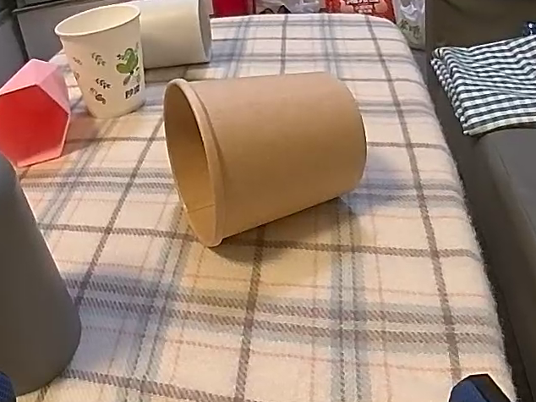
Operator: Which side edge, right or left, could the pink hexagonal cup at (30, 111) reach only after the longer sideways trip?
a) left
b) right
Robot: b) right
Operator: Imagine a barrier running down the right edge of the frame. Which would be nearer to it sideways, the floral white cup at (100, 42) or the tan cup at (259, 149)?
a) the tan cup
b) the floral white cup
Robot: a) the tan cup
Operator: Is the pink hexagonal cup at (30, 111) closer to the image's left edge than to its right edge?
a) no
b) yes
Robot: b) yes
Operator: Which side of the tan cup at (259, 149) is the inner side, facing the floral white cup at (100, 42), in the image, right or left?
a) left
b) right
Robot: a) left
